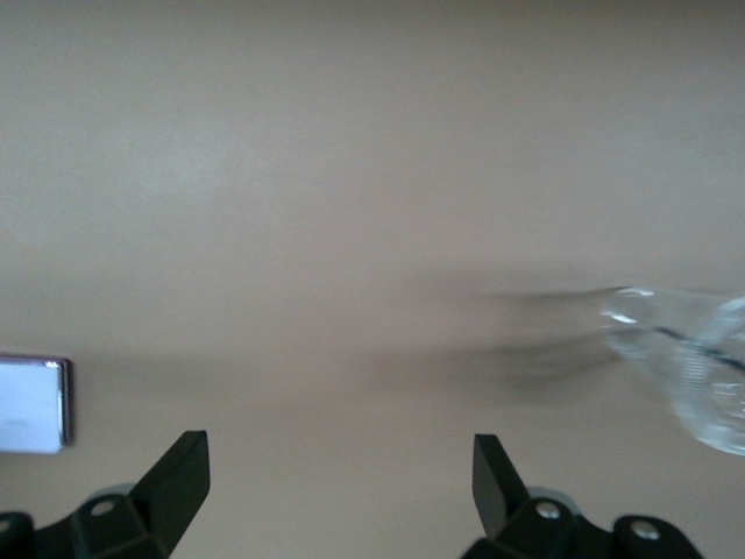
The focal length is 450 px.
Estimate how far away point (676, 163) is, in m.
0.379
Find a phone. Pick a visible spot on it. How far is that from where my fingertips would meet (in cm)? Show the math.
Where the fingertips would meet: at (345, 445), depth ≈ 16.4 cm
Phone: at (35, 383), depth ≈ 39.9 cm
Ahead = object depth − fingertip depth = 39.9 − 16.4 = 23.5 cm
Right of the fingertips ≈ -29.4 cm
Down from the fingertips ≈ 3.2 cm
Total distance = √(ahead² + right² + down²) = √(23.5² + (-29.4)² + 3.2²) = 37.8 cm
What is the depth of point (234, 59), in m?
0.373
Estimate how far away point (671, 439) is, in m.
0.414
